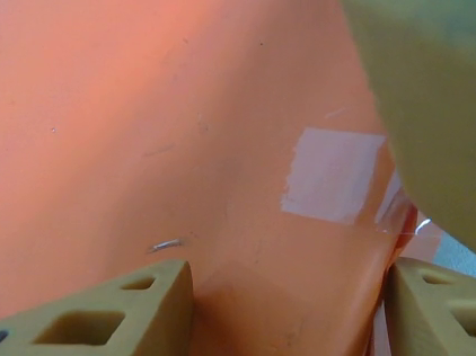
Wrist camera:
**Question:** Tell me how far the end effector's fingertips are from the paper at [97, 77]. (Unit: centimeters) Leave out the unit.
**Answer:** 7.7

